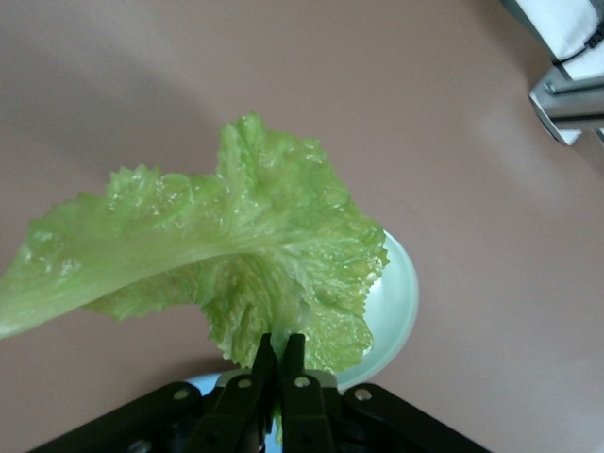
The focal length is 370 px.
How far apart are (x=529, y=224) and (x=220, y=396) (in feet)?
1.453

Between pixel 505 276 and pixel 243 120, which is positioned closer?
pixel 243 120

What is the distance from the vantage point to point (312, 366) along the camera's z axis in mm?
162

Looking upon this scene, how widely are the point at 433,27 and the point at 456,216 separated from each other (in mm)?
198

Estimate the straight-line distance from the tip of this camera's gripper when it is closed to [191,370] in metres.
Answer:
0.265

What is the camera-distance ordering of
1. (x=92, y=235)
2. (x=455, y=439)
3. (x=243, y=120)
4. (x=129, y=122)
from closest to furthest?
(x=455, y=439) < (x=92, y=235) < (x=243, y=120) < (x=129, y=122)

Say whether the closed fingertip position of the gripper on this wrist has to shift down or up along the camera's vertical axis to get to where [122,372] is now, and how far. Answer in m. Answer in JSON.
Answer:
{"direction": "down", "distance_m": 0.084}

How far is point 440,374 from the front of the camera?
0.457 metres

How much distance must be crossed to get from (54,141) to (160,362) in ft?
0.772

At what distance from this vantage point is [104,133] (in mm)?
322

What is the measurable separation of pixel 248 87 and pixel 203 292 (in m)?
0.242

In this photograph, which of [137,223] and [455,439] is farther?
[137,223]

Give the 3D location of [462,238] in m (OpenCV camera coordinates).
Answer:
(0.182, 0.009, 0.421)

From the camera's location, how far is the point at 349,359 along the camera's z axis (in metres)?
0.168

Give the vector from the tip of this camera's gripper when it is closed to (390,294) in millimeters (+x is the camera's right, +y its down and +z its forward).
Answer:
(104, 9, 238)

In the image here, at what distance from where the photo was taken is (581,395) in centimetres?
51.6

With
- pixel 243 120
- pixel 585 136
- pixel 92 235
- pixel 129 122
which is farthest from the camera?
pixel 585 136

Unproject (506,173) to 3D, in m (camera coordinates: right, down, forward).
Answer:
(0.229, -0.065, 0.413)

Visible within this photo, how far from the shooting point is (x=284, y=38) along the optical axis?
33.5cm

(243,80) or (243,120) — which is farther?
(243,80)

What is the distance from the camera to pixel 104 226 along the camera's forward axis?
12.3 centimetres

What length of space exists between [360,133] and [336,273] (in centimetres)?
24.4

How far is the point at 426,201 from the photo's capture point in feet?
1.315

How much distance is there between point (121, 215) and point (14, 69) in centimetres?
27.7

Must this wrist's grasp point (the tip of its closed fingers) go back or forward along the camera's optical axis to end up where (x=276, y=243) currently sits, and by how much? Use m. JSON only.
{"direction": "back", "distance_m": 0.018}

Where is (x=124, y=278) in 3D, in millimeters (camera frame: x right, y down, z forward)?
(-62, 17, 125)

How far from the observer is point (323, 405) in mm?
103
